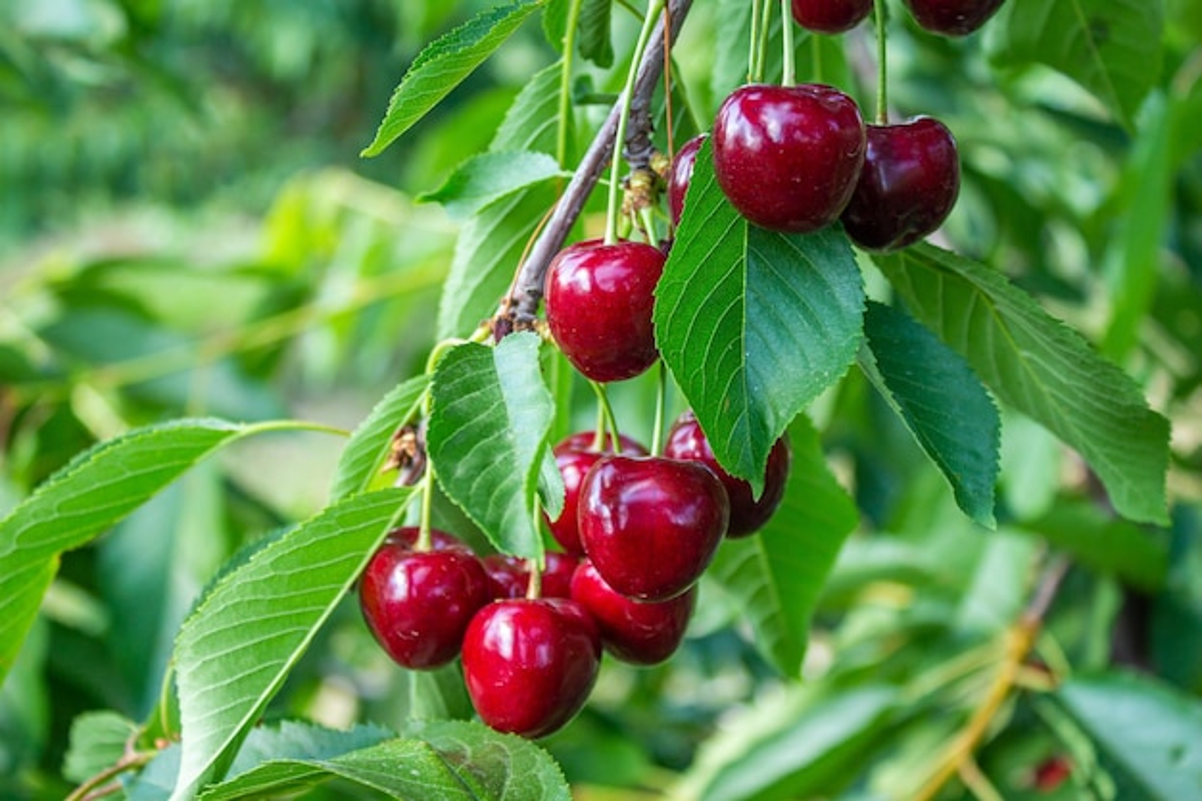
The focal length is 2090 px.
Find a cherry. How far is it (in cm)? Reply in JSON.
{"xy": [788, 154], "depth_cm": 33.5}
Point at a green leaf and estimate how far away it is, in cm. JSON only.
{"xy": [751, 323], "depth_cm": 35.6}
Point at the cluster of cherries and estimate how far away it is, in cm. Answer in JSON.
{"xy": [578, 586], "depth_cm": 39.0}
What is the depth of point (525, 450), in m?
0.341
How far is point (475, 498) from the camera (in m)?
0.339
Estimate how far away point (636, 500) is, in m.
0.356
